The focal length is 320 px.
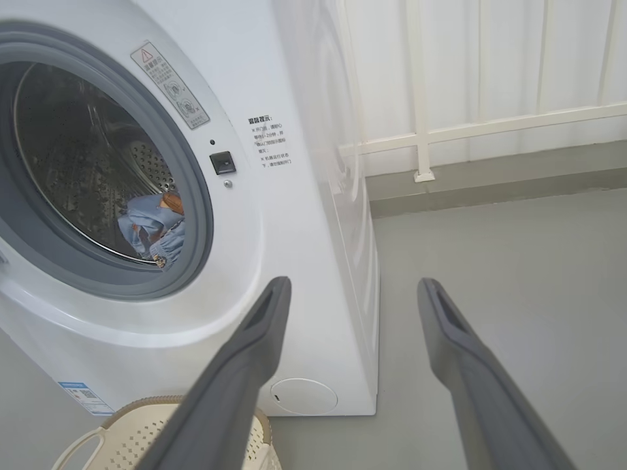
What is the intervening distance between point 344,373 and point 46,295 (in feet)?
1.538

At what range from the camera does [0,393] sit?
827mm

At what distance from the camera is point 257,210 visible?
364 millimetres

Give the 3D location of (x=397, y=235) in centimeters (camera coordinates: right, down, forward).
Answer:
(27.5, 0.0, 103.2)

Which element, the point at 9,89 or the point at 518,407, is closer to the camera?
the point at 518,407

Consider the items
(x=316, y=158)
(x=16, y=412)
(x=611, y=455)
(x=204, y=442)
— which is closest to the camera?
(x=204, y=442)

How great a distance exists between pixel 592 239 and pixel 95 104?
1.207 metres

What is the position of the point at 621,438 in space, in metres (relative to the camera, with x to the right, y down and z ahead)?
(0.437, 0.289, 0.376)

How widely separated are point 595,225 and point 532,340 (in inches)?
19.05

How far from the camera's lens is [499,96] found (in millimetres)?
1047

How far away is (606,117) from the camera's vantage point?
0.979 metres

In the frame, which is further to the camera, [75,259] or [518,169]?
[518,169]

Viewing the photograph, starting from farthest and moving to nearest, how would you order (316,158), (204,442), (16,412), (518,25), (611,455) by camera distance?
(518,25)
(16,412)
(611,455)
(316,158)
(204,442)

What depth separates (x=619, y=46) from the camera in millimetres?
903

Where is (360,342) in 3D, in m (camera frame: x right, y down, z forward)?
(0.066, 0.150, 0.433)

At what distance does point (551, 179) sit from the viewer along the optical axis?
966 mm

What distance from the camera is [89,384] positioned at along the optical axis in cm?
59.0

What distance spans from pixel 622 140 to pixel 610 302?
849 mm

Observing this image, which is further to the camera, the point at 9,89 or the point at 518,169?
the point at 518,169

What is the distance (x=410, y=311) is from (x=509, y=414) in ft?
2.281

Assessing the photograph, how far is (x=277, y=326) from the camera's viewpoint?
0.088 metres

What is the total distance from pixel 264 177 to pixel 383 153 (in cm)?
100.2

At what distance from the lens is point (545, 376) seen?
48.8 centimetres
